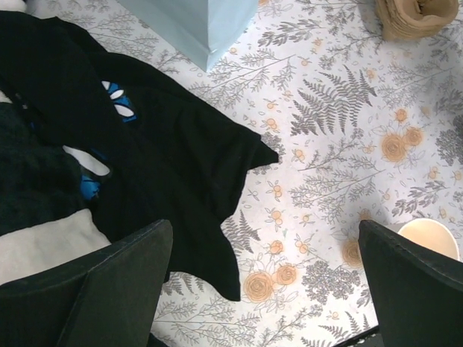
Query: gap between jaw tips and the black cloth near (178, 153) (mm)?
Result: 279 millimetres
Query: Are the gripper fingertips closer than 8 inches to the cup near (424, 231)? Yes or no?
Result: no
